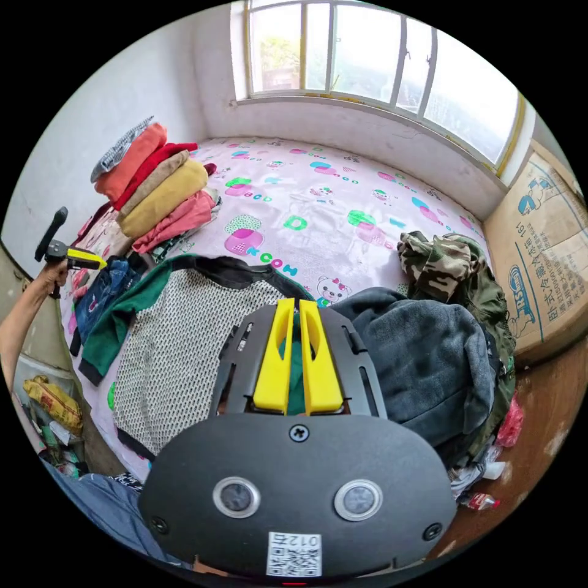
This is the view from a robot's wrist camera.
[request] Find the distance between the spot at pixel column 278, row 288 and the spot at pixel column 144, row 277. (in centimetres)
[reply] 56.8 centimetres
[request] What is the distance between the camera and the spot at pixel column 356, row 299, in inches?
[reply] 21.9 inches
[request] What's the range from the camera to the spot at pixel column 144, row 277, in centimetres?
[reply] 54.3 centimetres
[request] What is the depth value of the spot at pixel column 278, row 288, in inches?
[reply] 23.3 inches
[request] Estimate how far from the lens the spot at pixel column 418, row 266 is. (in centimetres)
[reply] 57.6 centimetres
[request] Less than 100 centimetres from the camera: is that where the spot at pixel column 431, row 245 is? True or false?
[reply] True
